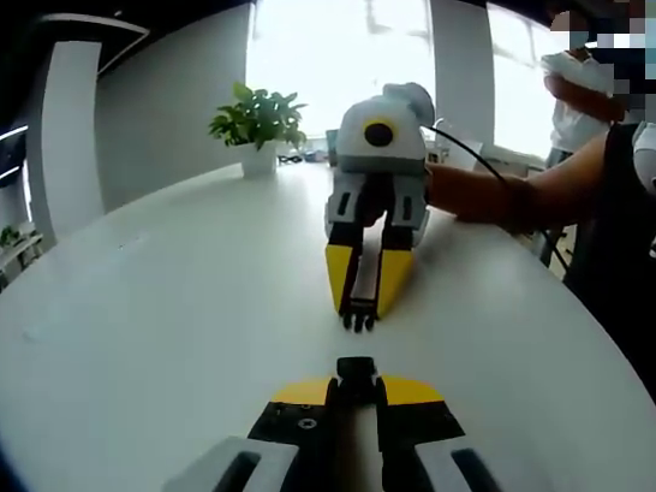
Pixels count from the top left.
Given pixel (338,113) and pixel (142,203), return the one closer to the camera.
pixel (142,203)
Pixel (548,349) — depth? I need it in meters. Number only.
0.11
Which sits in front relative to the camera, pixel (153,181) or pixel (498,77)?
pixel (498,77)
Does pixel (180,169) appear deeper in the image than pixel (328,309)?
yes
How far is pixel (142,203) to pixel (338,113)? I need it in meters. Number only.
1.90
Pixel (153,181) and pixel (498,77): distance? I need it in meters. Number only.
3.79
